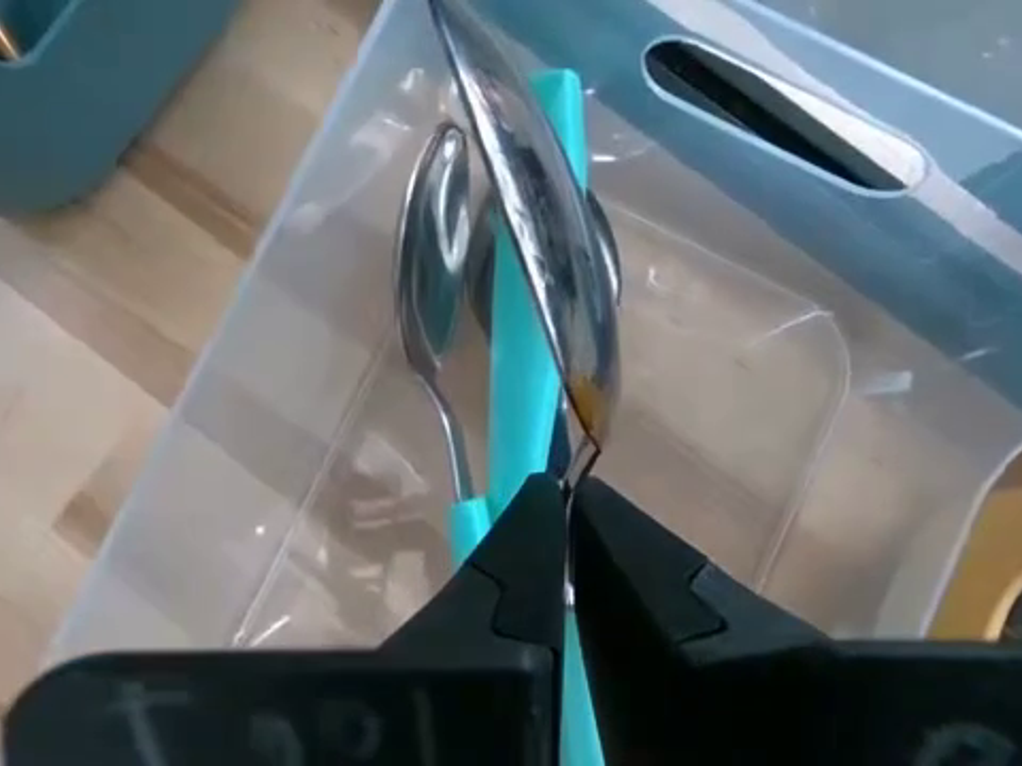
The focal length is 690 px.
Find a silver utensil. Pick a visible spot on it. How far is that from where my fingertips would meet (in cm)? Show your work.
Where the fingertips would meet: at (574, 499), depth ≈ 10.9 cm
Silver utensil: at (435, 211), depth ≈ 15.1 cm
Ahead = object depth - fingertip depth = 15.1 - 10.9 = 4.2 cm
Right of the fingertips ≈ -2.6 cm
Down from the fingertips ≈ -5.6 cm
Straight-line distance = √(ahead² + right² + down²) = √(4.2² + (-2.6)² + (-5.6)²) = 7.5 cm
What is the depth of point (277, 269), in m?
0.188
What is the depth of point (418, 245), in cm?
15.3
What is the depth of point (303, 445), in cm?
18.5
